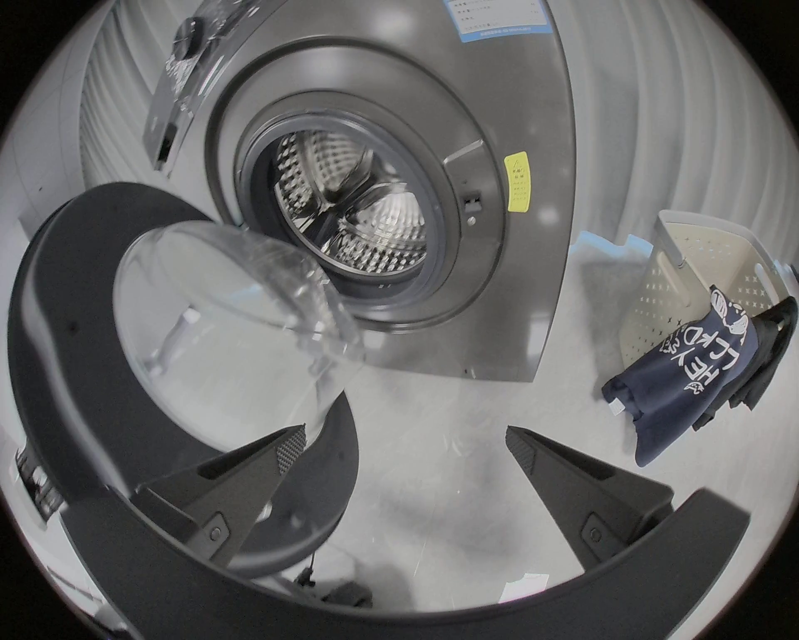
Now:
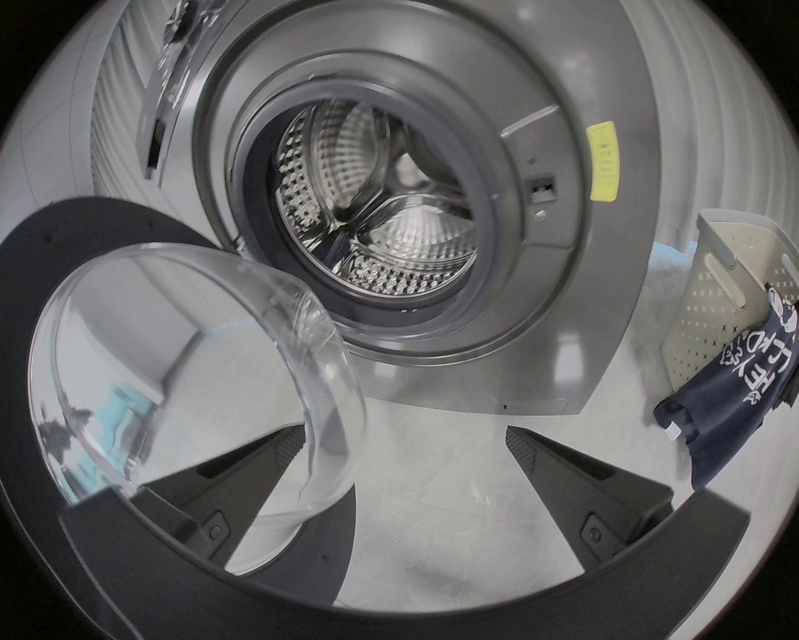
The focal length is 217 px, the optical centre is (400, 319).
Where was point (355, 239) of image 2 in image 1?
[343, 219]
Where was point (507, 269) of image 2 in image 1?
[452, 258]
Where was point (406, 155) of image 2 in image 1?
hidden
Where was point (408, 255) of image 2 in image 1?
[392, 235]
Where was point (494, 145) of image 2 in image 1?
[437, 169]
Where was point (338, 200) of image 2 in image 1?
[328, 183]
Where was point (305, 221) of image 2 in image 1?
[298, 203]
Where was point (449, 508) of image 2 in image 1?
[417, 458]
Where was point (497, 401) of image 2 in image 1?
[461, 366]
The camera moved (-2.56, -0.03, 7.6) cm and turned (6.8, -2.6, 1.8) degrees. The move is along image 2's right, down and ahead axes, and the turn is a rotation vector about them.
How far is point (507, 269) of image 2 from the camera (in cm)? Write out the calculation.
Match in image 1: (452, 258)
Lens distortion: too large to triangulate
Depth ≈ 18.5 cm
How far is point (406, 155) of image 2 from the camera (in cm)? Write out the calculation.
Match in image 1: hidden, so can't triangulate
Depth ≈ 36.3 cm
